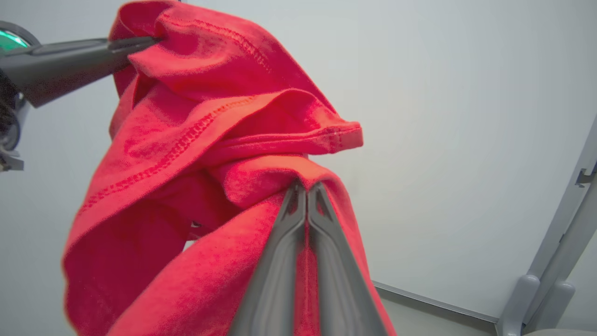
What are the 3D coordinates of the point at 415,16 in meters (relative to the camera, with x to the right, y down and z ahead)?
(0.231, -0.335, 0.452)

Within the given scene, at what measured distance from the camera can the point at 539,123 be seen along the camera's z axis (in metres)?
0.428

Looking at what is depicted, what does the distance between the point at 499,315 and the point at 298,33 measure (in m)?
0.862

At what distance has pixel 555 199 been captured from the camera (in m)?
0.452

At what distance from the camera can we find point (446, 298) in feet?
2.040

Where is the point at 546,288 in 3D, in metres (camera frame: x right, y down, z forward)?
(0.561, 0.235, 0.496)

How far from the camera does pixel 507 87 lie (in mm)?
433

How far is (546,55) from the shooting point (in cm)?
39.1

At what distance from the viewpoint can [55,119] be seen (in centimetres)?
59.7

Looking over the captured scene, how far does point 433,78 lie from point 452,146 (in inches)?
5.94

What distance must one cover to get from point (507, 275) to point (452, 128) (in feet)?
1.240

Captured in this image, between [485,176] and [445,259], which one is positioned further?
[445,259]

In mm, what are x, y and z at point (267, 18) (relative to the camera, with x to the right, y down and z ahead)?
(-77, -408, 562)

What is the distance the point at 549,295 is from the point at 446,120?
0.464 metres

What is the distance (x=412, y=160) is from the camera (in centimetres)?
54.9

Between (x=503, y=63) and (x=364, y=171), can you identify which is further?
(x=364, y=171)

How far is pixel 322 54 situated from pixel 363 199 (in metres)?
0.377

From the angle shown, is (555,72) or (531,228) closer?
(555,72)

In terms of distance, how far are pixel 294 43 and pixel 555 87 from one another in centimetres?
53.3

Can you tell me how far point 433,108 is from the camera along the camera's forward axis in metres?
0.496

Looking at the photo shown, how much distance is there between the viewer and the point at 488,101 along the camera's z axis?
0.452 m
